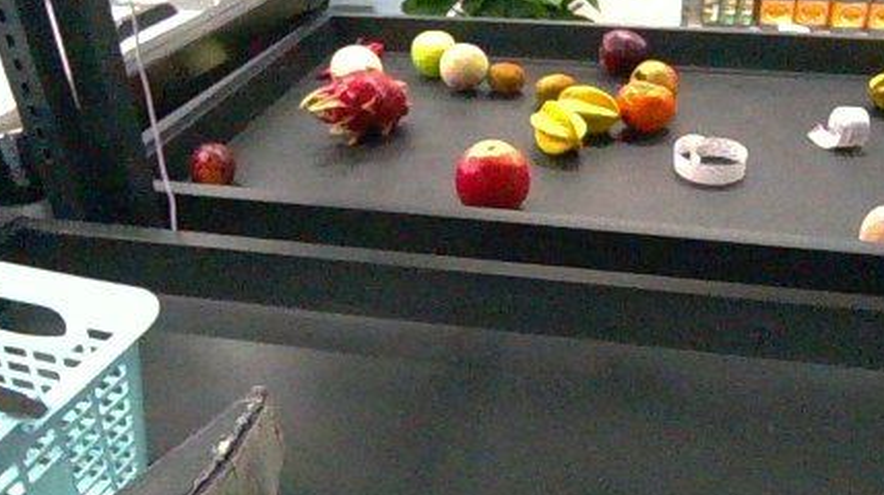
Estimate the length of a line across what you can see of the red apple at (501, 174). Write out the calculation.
Actual size ~ 9.2 cm
Opposite edges: (455, 174), (529, 174)
Size in the image = 529 - 455 = 74 px
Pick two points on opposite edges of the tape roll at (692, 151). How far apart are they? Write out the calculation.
Actual size ~ 9.8 cm
Opposite edges: (674, 159), (746, 159)
Size in the image = 746 - 674 = 72 px
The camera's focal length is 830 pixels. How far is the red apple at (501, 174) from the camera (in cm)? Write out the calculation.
Depth = focal length * actual size / size in the image = 830 * 9.2 / 74 = 103.2 cm
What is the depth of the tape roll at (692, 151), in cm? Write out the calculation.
Depth = focal length * actual size / size in the image = 830 * 9.8 / 72 = 113.0 cm
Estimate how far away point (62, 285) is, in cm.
57.1
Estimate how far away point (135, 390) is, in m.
0.55
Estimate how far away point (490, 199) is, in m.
1.02
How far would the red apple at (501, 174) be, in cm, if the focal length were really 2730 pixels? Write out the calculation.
Depth = focal length * actual size / size in the image = 2730 * 9.2 / 74 = 339.4 cm
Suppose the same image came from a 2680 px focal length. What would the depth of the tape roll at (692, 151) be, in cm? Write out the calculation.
Depth = focal length * actual size / size in the image = 2680 * 9.8 / 72 = 364.8 cm
